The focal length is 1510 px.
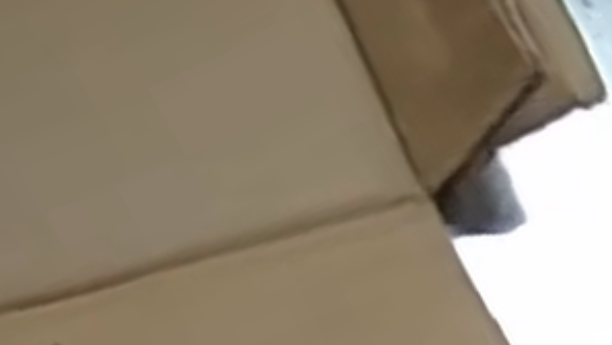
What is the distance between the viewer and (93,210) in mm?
232

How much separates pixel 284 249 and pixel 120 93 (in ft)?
0.123

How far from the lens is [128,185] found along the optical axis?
0.770ft

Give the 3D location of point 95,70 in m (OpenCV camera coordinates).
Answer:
(-0.034, -0.016, 0.242)

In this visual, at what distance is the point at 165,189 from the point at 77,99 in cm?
2.1

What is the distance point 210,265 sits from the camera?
0.752 feet

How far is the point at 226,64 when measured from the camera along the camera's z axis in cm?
24.9

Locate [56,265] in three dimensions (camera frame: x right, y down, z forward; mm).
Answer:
(-38, 14, 227)

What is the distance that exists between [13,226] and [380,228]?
0.186 feet

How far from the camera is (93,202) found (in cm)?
23.2

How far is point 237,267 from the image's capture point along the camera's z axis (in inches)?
9.03

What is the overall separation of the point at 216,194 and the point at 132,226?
15 mm

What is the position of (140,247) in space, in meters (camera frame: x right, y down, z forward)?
(-0.025, 0.011, 0.229)

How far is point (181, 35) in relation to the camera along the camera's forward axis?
249mm

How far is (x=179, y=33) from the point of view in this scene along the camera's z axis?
249mm

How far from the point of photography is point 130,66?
244 mm
